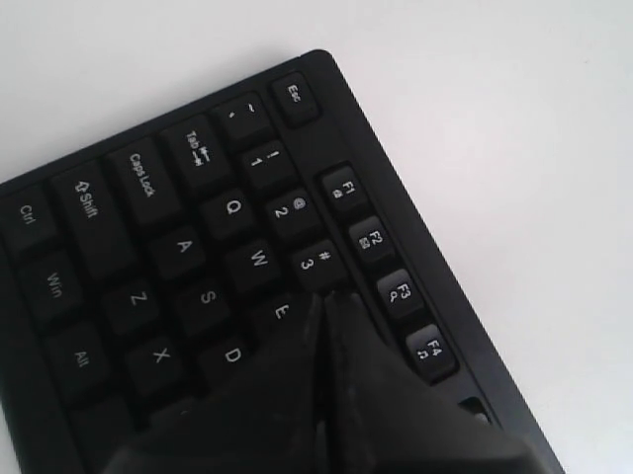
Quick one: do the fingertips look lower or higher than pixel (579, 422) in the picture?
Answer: In the picture, the fingertips appear higher than pixel (579, 422).
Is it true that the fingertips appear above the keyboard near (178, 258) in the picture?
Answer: No.
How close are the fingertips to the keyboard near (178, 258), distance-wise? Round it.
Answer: About 6 cm straight-line.
